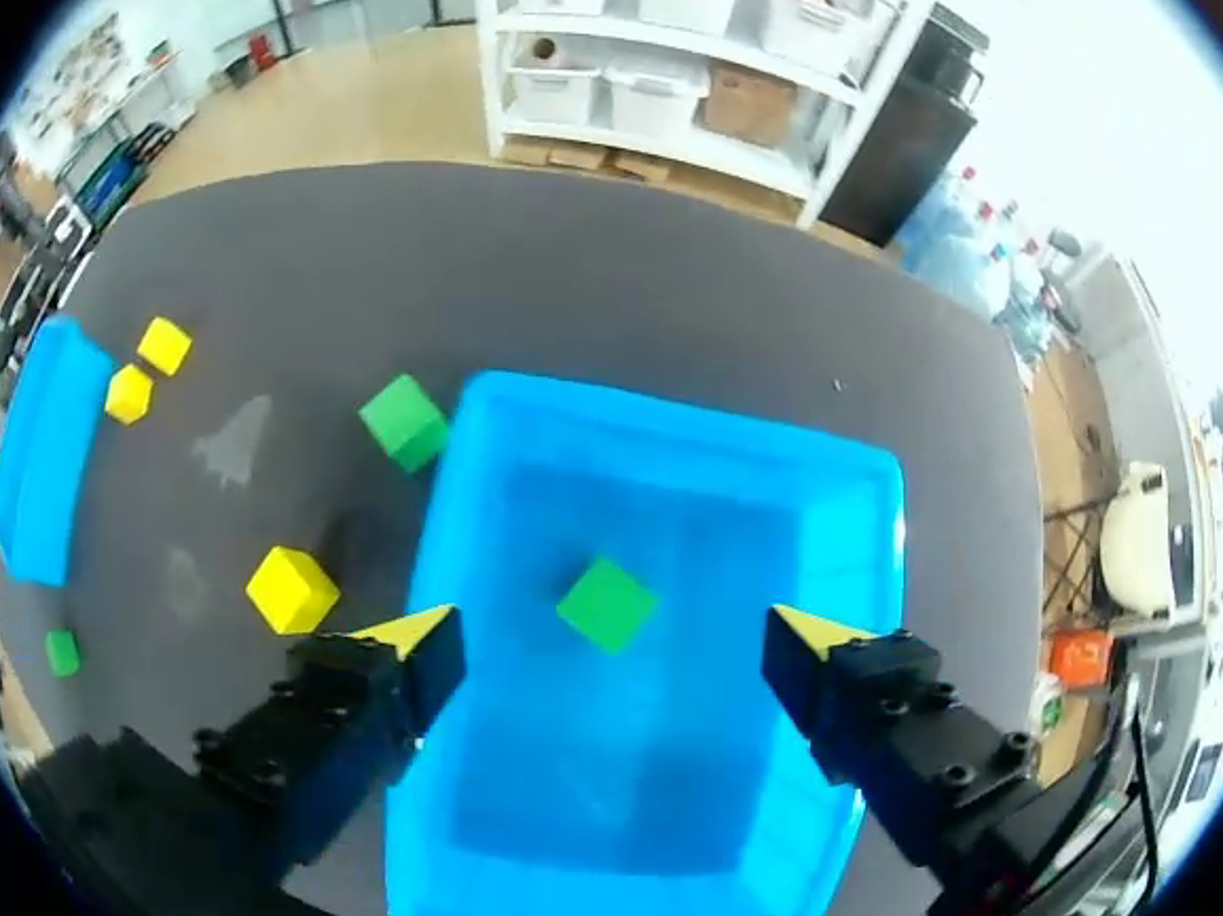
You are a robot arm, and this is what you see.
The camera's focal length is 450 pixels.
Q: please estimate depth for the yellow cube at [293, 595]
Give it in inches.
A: roughly 5.9 inches
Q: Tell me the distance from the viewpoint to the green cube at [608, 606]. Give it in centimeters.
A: roughly 16.4 centimeters
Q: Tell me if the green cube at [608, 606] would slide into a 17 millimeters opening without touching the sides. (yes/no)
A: no
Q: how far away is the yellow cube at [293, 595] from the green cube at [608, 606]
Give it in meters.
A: roughly 0.142 meters
